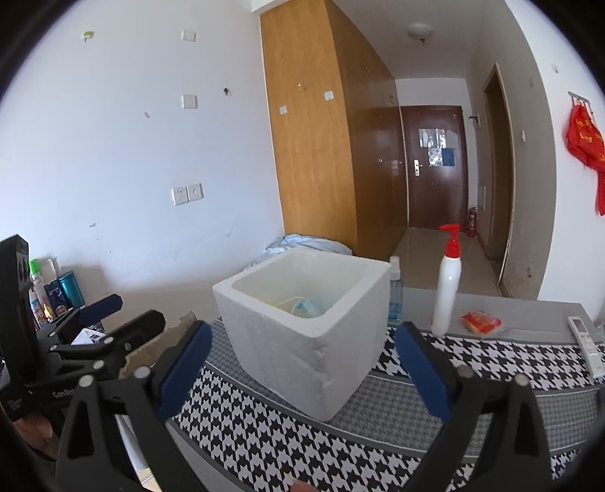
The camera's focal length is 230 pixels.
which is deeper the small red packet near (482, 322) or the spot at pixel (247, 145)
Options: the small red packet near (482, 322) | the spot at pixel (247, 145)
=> the spot at pixel (247, 145)
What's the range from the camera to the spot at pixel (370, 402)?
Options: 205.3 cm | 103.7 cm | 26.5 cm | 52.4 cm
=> 26.5 cm
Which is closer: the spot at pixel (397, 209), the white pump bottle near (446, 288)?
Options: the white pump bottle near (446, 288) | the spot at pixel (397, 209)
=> the white pump bottle near (446, 288)
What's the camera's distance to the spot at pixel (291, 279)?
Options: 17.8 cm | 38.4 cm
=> 38.4 cm
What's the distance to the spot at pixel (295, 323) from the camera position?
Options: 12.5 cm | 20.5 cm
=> 20.5 cm
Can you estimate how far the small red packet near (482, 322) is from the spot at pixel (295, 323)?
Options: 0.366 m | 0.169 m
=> 0.366 m
